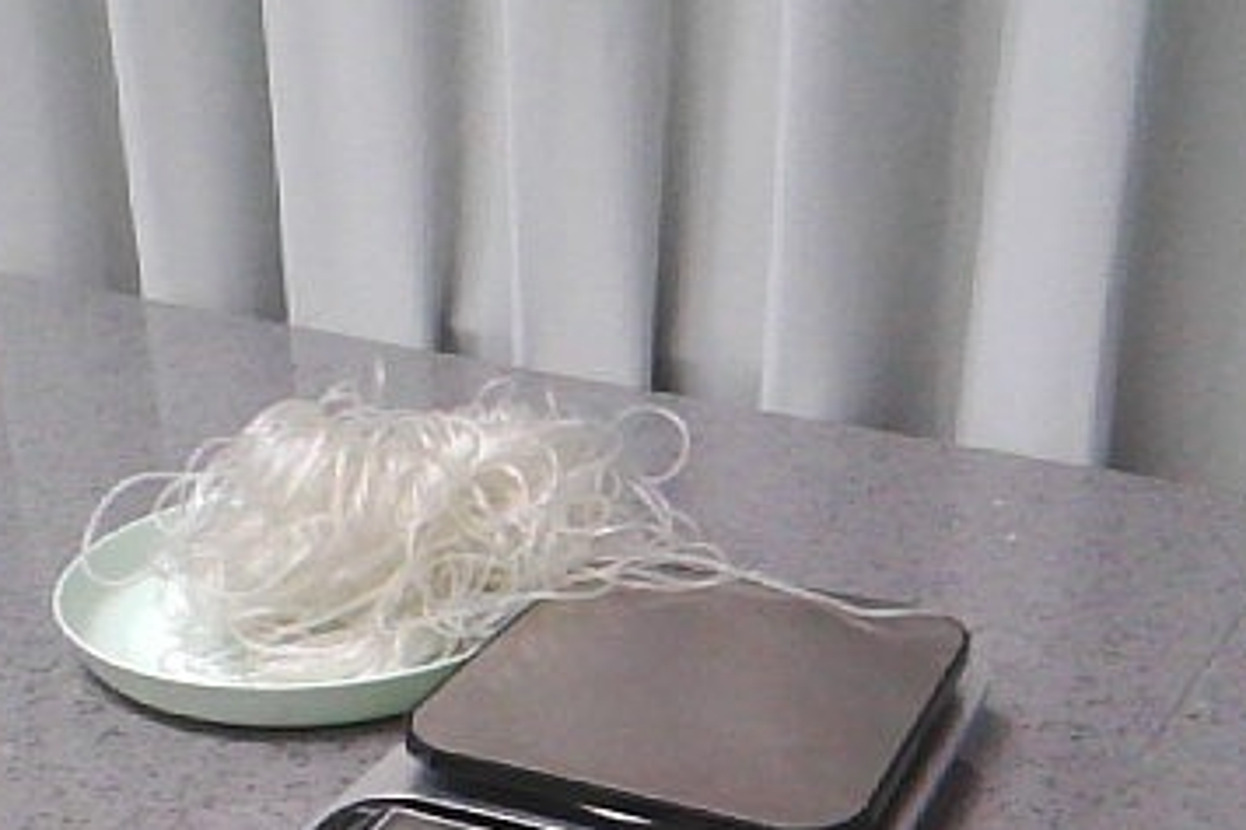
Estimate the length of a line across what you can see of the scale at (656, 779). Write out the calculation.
True size ≈ 17.9 cm
Edges: (312, 821), (947, 768)
Size in pixels = √((947 − 312)² + (821 − 768)²) = 637 px
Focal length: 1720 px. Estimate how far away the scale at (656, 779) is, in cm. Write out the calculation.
Depth = focal length × true size / size in pixels = 1720 × 17.9 / 637 = 48.3 cm
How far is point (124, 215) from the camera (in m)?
1.114
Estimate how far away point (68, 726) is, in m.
0.566
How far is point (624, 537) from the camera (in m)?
0.589
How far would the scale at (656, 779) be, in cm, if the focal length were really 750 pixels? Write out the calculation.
Depth = focal length × true size / size in pixels = 750 × 17.9 / 637 = 21.1 cm
